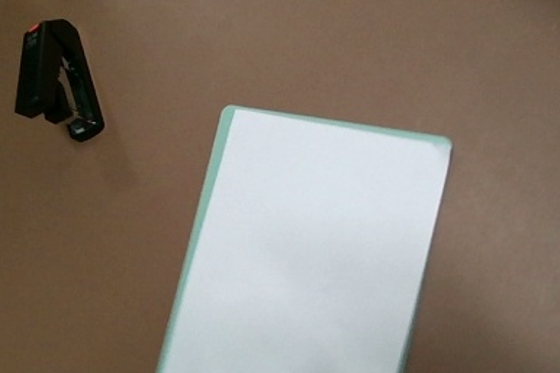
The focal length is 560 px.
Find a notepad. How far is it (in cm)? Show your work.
Position in the image: (290, 327)
Edges: (183, 272), (411, 322)
Span in the image = √((411 − 183)² + (322 − 272)²) = 233 px
Actual span ≈ 21.9 cm
Depth = focal length × actual span / span in the image = 560 × 21.9 / 233 = 52.6 cm
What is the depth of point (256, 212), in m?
0.522
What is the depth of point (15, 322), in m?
0.602
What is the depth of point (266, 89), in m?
0.540
